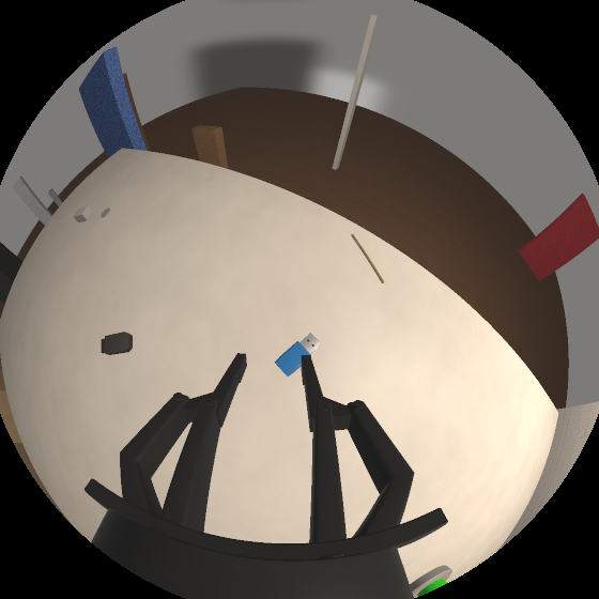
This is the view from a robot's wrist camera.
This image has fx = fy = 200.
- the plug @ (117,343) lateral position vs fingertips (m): left: 0.152
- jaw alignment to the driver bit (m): right: 0.090; up: 0.067
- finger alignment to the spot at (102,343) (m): left: 0.179; down: 0.004
